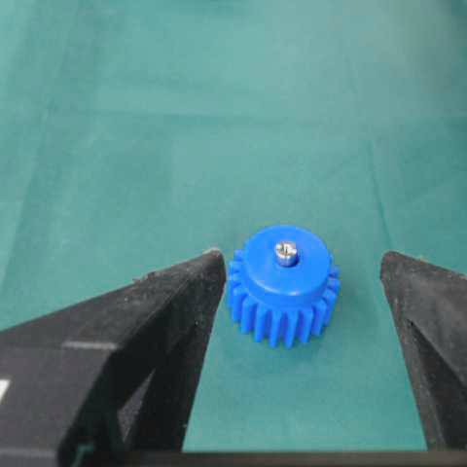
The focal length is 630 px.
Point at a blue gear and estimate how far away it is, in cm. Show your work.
Position in the image: (277, 302)
Edge pixels: (281, 339), (286, 226)
Span in pixels = sqrt((286 - 281)**2 + (339 - 226)**2) = 113 px
True span ~ 6.6 cm
Depth = focal length * true span / span in pixels = 630 * 6.6 / 113 = 36.8 cm
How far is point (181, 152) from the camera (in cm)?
46.4
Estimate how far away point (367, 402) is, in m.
0.352
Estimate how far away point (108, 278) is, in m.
0.385
